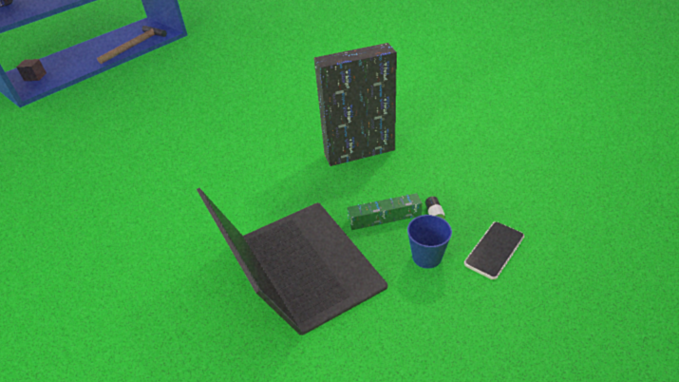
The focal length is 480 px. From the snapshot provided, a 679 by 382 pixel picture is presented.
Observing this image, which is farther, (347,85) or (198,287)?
(347,85)

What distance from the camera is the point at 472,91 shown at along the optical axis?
1546 mm

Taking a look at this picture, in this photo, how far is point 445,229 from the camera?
101.9 centimetres

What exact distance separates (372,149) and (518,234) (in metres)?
0.45

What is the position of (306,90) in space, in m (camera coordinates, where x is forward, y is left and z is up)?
(1.613, 0.109, 0.331)

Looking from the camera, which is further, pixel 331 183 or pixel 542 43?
pixel 542 43

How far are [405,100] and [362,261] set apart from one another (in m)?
0.68

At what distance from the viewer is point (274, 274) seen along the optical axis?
1034 millimetres

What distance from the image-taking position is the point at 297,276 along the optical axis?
3.366ft

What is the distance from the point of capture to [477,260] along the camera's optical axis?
1.03m

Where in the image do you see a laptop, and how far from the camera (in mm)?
[302,265], 1046 mm

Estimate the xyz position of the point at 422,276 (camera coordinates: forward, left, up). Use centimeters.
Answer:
(101.8, -17.5, -18.2)

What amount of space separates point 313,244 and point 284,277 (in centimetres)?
10.8

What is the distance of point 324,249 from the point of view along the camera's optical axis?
1.08 m

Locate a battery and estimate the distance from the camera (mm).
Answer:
(434, 207), 1123 mm

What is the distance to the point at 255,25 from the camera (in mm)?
2026

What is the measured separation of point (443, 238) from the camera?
1036 mm

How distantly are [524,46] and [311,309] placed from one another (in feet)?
4.32

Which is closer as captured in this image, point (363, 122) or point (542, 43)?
point (363, 122)

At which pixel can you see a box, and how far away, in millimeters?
(384, 211), 1112 millimeters
